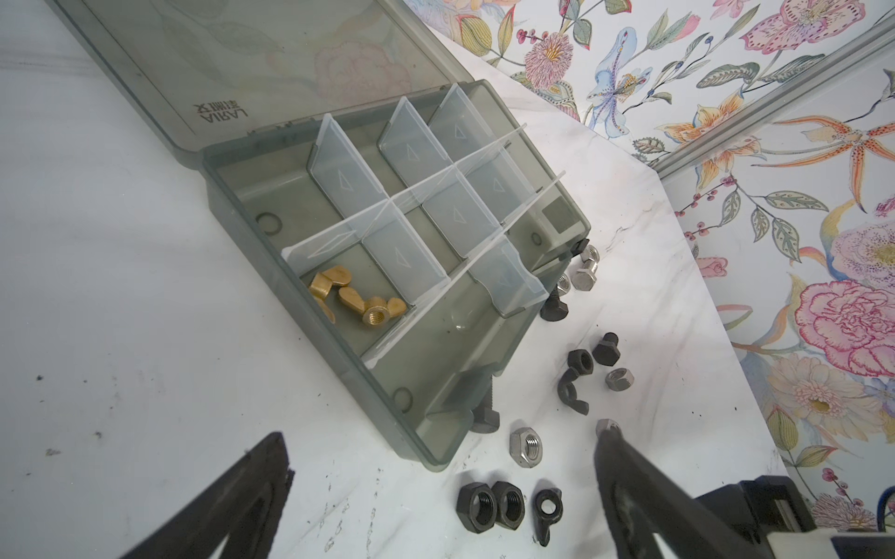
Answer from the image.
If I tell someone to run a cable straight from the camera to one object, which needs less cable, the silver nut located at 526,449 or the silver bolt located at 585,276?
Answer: the silver nut
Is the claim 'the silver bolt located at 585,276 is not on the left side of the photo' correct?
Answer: yes
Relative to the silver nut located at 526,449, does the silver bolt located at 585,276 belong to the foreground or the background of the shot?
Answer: the background
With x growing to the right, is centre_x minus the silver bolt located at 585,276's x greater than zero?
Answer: no
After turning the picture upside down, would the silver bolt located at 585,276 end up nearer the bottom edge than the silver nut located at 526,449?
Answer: yes
